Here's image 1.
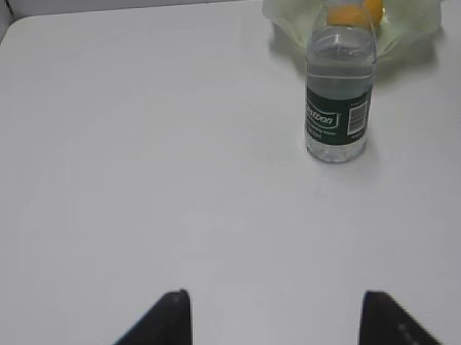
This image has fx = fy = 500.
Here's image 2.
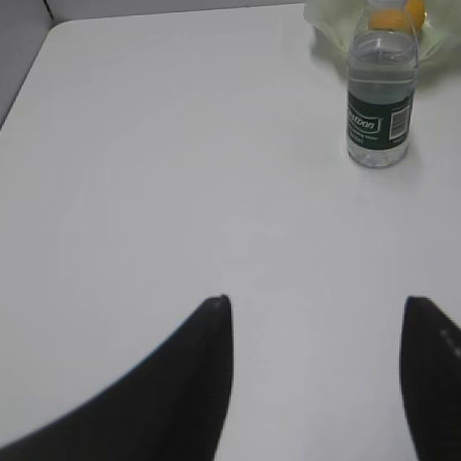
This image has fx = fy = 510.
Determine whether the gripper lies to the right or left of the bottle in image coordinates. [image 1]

left

